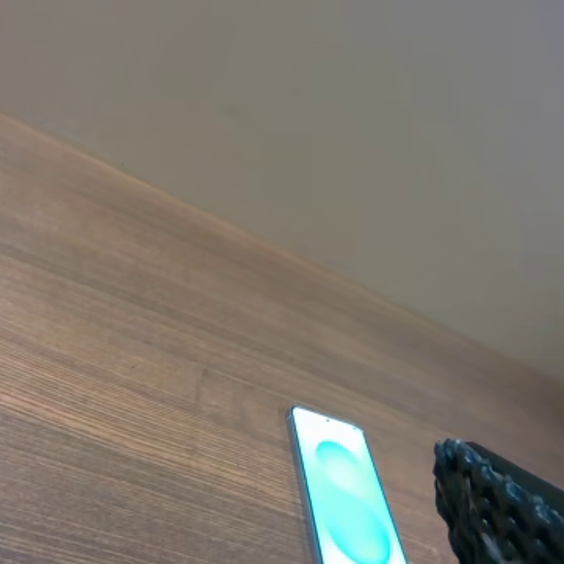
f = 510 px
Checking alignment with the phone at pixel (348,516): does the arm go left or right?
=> right
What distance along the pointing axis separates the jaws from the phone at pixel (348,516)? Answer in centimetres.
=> 16.1
